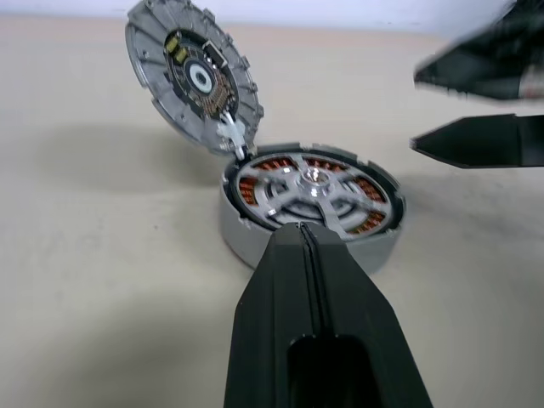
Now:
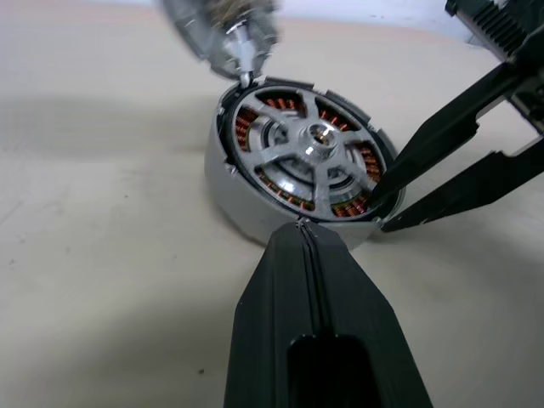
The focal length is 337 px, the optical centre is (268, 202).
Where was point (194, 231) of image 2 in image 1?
[218, 259]
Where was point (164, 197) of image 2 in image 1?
[189, 226]
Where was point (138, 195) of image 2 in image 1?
[166, 225]
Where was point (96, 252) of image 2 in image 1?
[132, 282]
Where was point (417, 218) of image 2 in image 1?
moved
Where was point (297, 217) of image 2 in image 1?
hidden
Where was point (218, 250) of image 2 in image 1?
[241, 276]
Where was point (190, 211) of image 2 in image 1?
[214, 239]
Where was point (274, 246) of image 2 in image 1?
on the gripper
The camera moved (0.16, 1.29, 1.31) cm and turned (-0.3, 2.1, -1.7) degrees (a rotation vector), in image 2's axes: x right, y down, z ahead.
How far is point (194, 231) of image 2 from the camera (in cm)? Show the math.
In image 1: (218, 259)
Lens distortion: small
With the camera's turn undone = (218, 259) rotated by (0.3, -2.1, 1.7) degrees = (204, 256)
Shift in y = 256 - 231 = 25 px
Pixels from centre = 256 - 202 = 54 px
Depth = (focal length × move down - pixels from centre × move ahead) / shift = (337 × 1.29 - 54 × 1.31) / 25 = (434.73 - 70.74) / 25 = 363.99 / 25 = 14.6 cm
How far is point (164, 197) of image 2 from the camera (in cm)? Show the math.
In image 1: (189, 226)
Lens distortion: small
With the camera's turn undone = (189, 226) rotated by (0.3, -2.1, 1.7) degrees = (175, 222)
Shift in y = 222 - 197 = 25 px
Pixels from centre = 222 - 202 = 20 px
Depth = (focal length × move down - pixels from centre × move ahead) / shift = (337 × 1.29 - 20 × 1.31) / 25 = (434.73 - 26.2) / 25 = 408.53 / 25 = 16.3 cm
